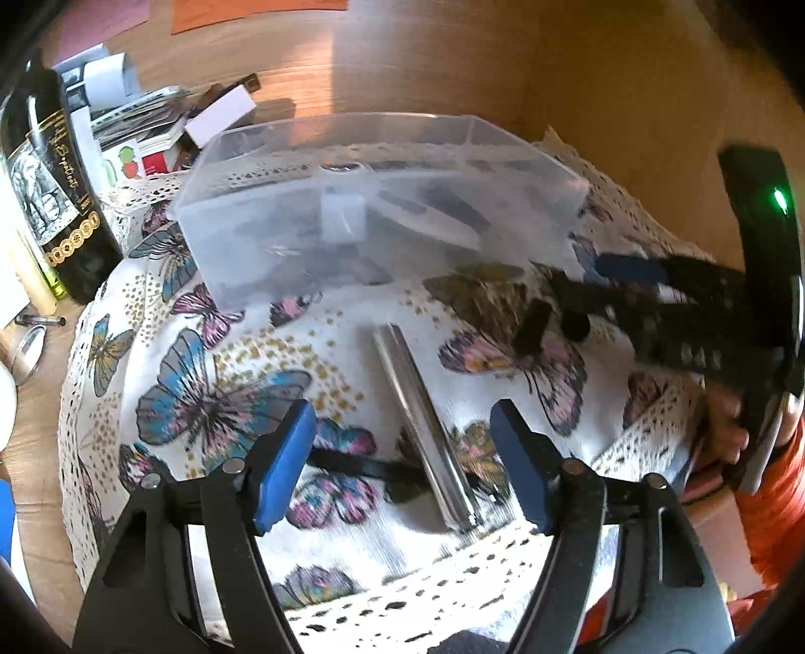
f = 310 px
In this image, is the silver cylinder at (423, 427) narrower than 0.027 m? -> Yep.
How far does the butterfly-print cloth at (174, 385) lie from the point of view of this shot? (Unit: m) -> 0.125 m or so.
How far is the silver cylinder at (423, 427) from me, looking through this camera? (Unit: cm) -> 12.2 cm, roughly.
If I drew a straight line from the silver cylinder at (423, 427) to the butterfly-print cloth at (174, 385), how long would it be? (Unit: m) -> Straight line: 0.127 m.
